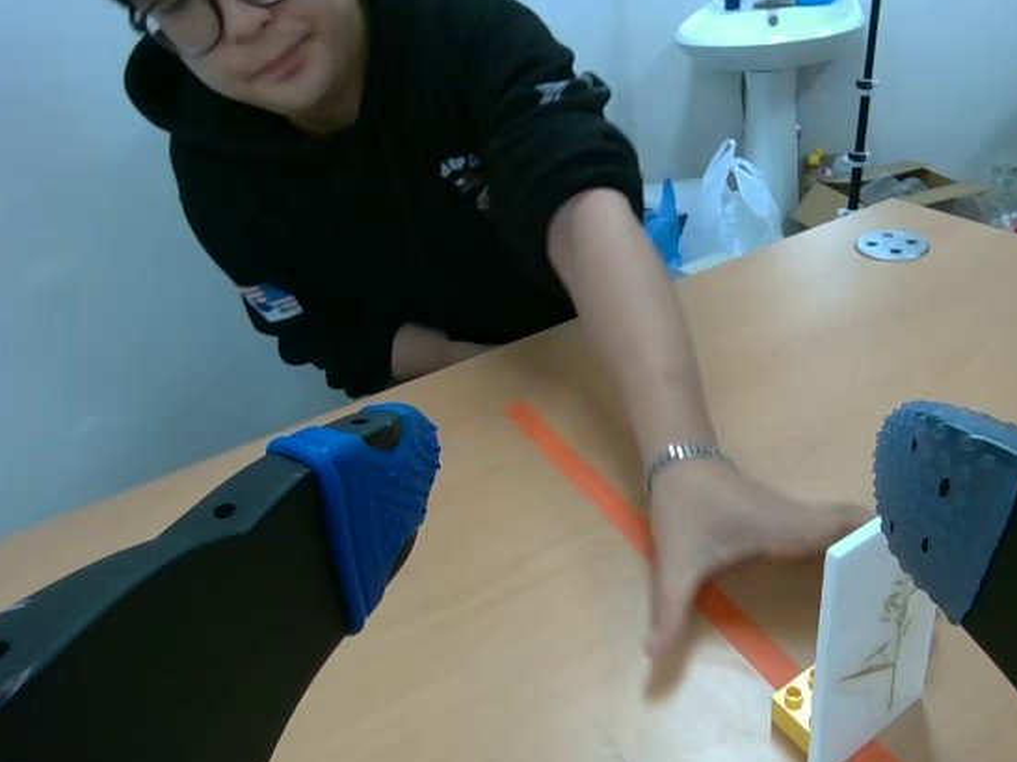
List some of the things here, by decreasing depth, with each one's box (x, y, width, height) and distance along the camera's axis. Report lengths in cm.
- cardboard box: [792, 162, 193, 67], 241.0 cm
- white plastic bag: [680, 139, 103, 125], 217.0 cm
- round metal disc: [855, 230, 75, 32], 80.2 cm
- silver wristwatch: [645, 442, 91, 52], 45.2 cm
- yellow toy brick: [772, 665, 44, 90], 34.6 cm

